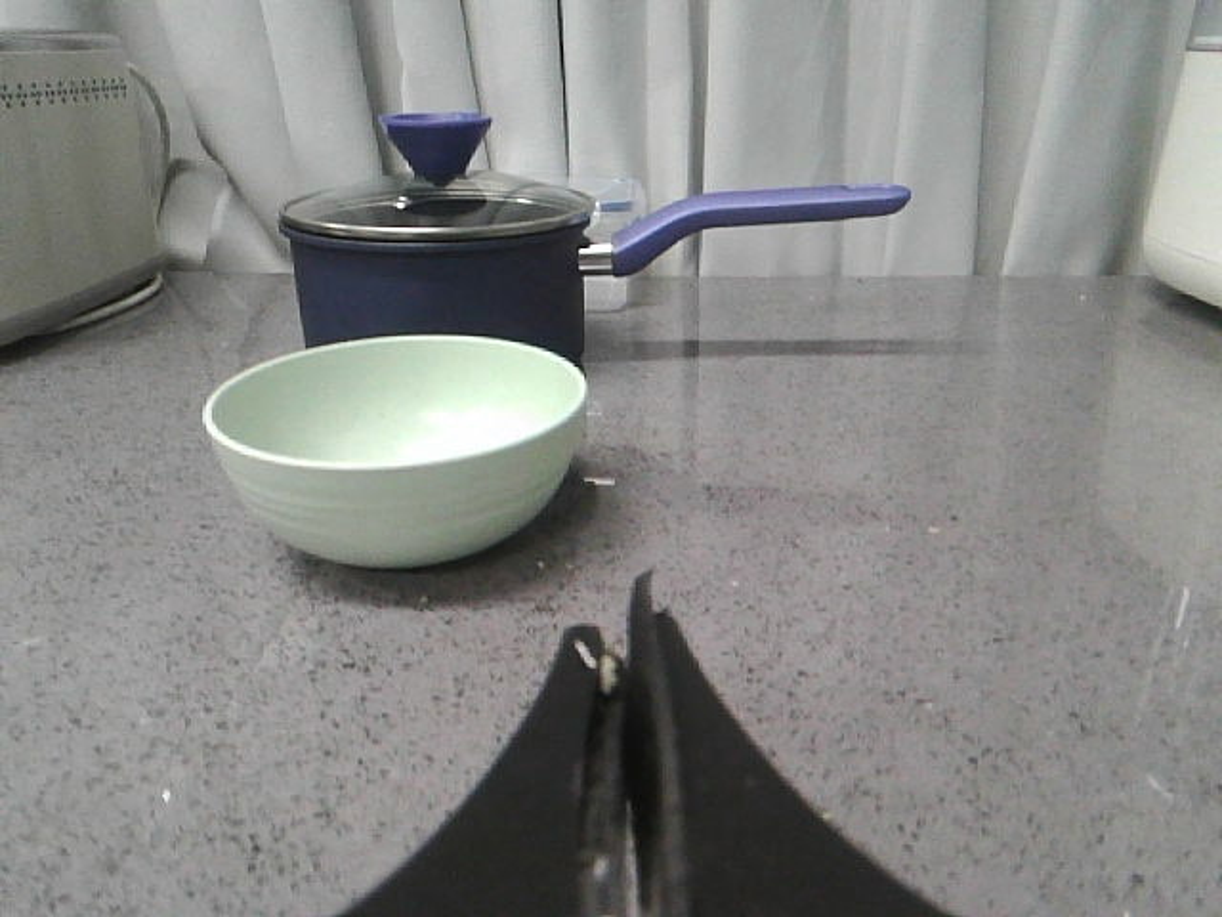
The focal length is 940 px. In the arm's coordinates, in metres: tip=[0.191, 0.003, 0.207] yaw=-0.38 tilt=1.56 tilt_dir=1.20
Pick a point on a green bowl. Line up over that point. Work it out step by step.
Green bowl: at (394, 446)
Spot straight below the gripper: below the picture
Gap right in the picture ~ -0.100 m
Gap up in the picture ~ 0.272 m
Picture right, in the arm's axes = (cos(yaw), sin(yaw)) = (cos(-0.38), sin(-0.38)) = (0.929, -0.371)
Picture up, in the arm's axes = (-sin(yaw), cos(yaw)) = (0.371, 0.929)
Move = gap right * picture right + gap up * picture up = -0.100 * (0.929, -0.371) + 0.272 * (0.371, 0.929) = (0.008, 0.290) m
Goal = tip + move = (0.191, 0.003) + (0.008, 0.290) = (0.199, 0.293) m
Distance to move = sqrt(0.008**2 + 0.290**2) = 0.290 m
Lined up to begin with (within 0.02 m)? 0.290 >= 0.02, so no
